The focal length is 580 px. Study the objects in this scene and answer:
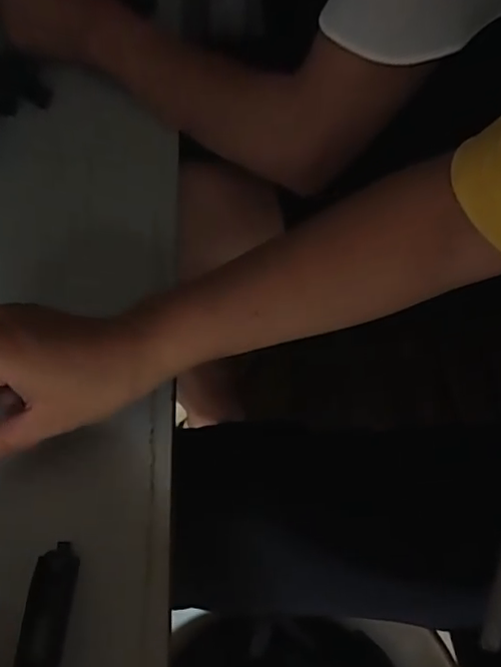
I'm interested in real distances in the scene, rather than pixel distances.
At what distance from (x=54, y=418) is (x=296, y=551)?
24.7 centimetres

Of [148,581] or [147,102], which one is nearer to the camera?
[148,581]

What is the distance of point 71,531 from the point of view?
0.967 ft

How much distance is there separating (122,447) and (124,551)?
0.200ft

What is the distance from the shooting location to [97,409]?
29.2 centimetres

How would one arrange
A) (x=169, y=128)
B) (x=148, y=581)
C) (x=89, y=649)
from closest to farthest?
(x=89, y=649), (x=148, y=581), (x=169, y=128)

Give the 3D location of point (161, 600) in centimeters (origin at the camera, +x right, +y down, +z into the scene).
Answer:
(-4.6, 13.7, 27.5)

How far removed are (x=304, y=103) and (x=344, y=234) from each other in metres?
0.13

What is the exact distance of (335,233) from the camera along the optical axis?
33.7cm

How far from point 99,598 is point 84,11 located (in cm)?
46.2

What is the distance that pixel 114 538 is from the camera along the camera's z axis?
0.971ft

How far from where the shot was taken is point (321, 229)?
34.1 cm

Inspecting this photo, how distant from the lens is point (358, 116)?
0.43 meters

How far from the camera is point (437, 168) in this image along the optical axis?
0.34 metres

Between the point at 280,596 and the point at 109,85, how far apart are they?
44.2 centimetres

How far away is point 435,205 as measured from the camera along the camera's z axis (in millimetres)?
334

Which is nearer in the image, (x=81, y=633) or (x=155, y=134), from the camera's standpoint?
(x=81, y=633)

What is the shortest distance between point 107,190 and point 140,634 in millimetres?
346

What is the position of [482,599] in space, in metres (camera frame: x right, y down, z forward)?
(0.169, 0.196, 0.407)

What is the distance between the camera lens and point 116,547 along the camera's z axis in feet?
0.96

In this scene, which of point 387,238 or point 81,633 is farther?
point 387,238

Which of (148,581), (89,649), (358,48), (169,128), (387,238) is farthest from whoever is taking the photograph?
(169,128)

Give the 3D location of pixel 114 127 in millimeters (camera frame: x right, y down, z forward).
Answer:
(-113, -162, 505)
